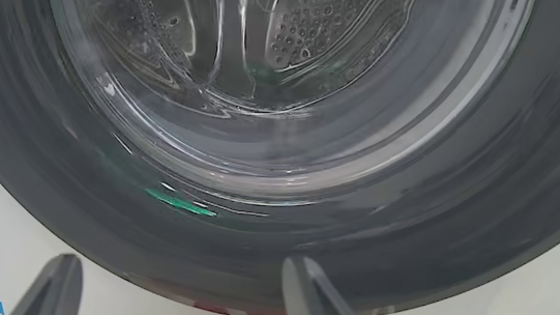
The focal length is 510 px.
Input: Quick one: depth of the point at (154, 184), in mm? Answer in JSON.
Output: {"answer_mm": 383}
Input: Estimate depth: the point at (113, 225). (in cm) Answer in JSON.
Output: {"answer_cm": 37.5}
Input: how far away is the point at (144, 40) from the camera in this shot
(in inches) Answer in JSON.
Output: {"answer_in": 15.2}
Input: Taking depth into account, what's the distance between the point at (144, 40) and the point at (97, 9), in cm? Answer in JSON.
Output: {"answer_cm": 4.2}
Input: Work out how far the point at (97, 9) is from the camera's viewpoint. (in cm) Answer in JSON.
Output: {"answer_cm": 36.0}
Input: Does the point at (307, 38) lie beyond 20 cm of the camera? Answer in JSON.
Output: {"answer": true}
